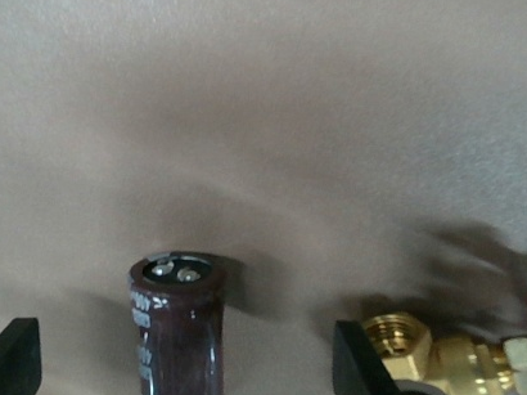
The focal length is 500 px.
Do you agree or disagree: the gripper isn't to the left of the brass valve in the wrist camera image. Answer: disagree
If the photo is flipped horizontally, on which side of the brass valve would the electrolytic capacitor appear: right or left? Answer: right
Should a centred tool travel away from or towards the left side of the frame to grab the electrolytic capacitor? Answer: towards
